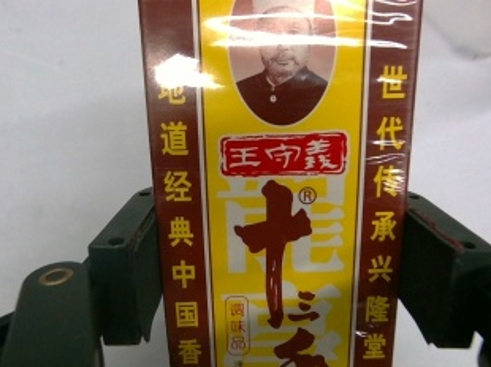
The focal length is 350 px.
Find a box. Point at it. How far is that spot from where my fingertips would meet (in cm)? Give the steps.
Where the fingertips would meet: at (271, 212), depth ≈ 11.4 cm
Box: at (281, 76), depth ≈ 7.2 cm
Forward = object depth - fingertip depth = 7.2 - 11.4 = -4.2 cm
Right of the fingertips ≈ -0.2 cm
Down from the fingertips ≈ -3.1 cm
Straight-line distance = √(forward² + right² + down²) = √((-4.2)² + (-0.2)² + (-3.1)²) = 5.2 cm
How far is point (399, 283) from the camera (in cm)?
8.3
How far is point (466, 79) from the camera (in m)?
0.202
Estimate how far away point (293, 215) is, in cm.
7.9
